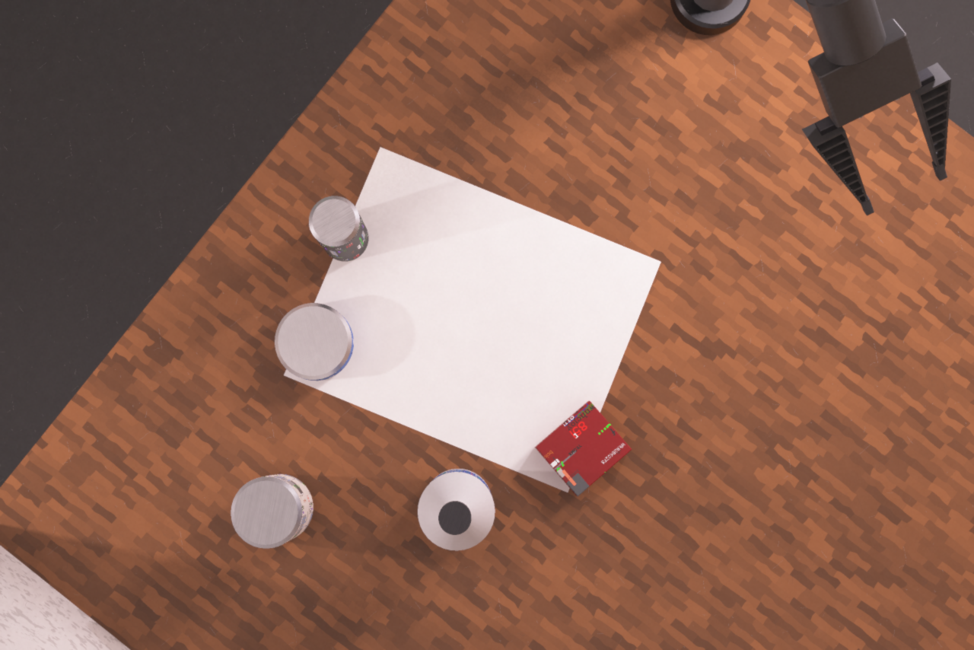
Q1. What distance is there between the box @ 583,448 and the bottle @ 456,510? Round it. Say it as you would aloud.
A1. thirty-one centimetres

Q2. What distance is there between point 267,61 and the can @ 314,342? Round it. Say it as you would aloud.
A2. one hundred two centimetres

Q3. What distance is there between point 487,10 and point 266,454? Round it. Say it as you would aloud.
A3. fifty-six centimetres

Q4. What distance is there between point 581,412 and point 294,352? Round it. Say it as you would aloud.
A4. thirty-two centimetres

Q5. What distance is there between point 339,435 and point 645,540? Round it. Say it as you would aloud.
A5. thirty-six centimetres

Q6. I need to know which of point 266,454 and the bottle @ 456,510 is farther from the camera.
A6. point 266,454

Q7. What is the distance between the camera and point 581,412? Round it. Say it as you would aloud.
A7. one hundred fifty-five centimetres

